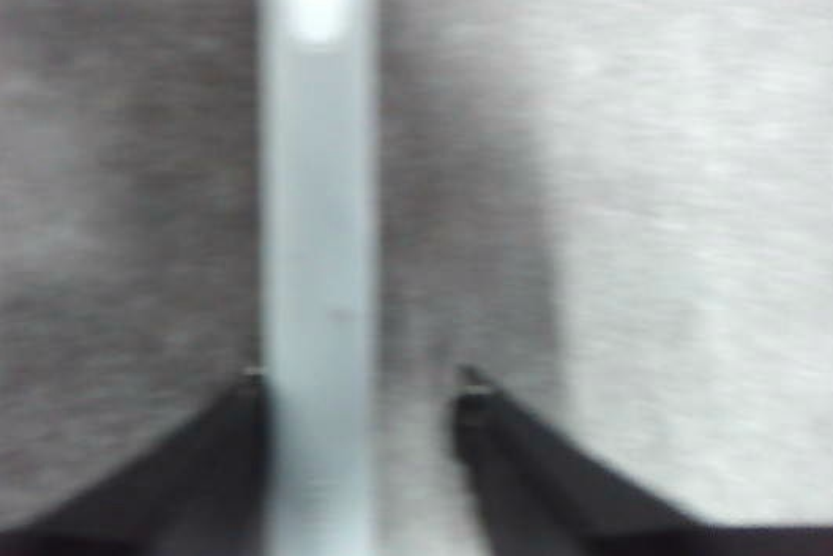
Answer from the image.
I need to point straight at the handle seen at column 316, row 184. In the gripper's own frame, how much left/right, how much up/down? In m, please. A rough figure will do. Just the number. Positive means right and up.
-0.01, 0.04
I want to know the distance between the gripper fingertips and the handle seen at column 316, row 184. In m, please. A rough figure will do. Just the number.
0.04
